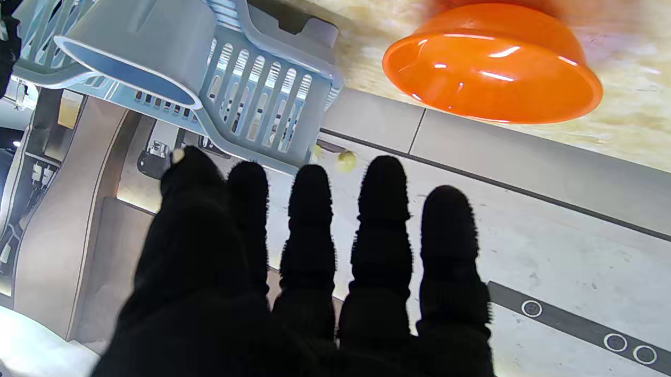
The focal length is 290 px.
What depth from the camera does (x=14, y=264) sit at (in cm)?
78.9

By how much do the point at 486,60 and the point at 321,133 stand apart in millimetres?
363

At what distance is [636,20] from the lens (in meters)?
0.216

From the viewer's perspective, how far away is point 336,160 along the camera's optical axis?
2.027ft

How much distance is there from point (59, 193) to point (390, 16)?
975mm

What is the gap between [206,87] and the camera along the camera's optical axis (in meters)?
0.337

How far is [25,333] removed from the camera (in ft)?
2.616

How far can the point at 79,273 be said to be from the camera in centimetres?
75.0

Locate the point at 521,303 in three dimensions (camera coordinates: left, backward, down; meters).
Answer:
(-0.338, -0.542, 0.209)

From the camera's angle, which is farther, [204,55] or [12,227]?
[12,227]

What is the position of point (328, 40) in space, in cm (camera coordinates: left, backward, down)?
(0.9, -37.2, -18.7)

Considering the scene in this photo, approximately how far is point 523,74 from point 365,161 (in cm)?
33.0

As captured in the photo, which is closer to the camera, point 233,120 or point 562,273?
point 233,120

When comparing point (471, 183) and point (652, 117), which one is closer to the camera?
point (652, 117)

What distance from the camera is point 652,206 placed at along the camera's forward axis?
1.656 ft

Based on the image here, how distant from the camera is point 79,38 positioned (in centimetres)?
24.8

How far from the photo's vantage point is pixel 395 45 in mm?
254

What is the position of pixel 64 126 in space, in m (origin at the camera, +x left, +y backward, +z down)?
(0.784, -0.789, -0.179)

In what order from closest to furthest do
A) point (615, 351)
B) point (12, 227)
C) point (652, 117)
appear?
point (652, 117) < point (615, 351) < point (12, 227)

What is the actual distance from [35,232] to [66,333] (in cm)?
30.6

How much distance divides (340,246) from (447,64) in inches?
15.92

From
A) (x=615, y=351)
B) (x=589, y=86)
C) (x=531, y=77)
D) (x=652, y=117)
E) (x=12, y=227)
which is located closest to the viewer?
(x=589, y=86)

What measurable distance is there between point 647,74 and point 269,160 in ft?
1.204
